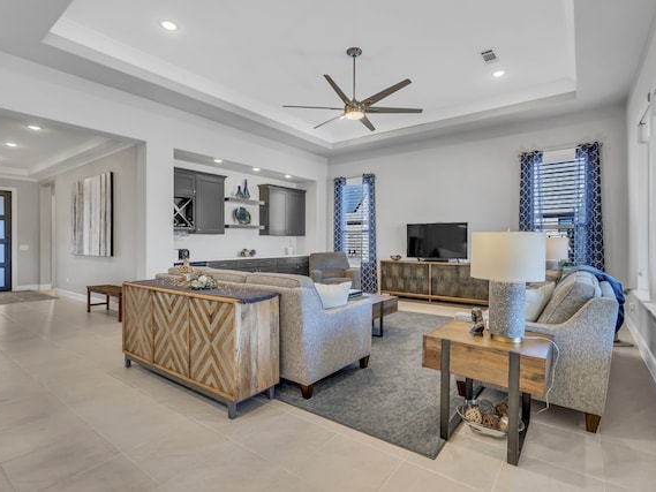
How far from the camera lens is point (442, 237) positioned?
6.60 meters

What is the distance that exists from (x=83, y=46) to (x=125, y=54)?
454mm

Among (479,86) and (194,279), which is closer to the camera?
(194,279)

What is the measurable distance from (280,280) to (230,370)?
2.48 feet

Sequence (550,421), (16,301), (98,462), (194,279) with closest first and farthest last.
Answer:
(98,462), (550,421), (194,279), (16,301)

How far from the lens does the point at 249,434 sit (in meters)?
2.22

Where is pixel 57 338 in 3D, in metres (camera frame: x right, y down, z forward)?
(-3.26, 1.11, 4.35)

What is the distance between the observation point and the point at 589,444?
6.83 feet

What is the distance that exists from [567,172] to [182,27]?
18.8 ft

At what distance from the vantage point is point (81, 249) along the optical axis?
22.0ft

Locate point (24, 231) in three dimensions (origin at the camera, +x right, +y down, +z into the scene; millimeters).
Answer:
(-7374, -364, 8803)

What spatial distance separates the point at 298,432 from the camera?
2242mm

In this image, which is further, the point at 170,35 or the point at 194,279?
the point at 170,35

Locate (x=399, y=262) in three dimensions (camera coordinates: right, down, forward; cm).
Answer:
(139, 31, 689)

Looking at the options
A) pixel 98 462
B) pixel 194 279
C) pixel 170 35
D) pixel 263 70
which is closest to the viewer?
pixel 98 462

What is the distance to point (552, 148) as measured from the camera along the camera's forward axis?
5706 millimetres

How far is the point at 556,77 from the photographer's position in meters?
4.94

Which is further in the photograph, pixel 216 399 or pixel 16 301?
pixel 16 301

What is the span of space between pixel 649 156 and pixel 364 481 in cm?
449

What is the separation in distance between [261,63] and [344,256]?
3.98 m

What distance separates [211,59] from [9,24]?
190cm

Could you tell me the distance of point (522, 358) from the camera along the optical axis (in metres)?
1.89

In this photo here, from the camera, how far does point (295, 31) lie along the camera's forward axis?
153 inches
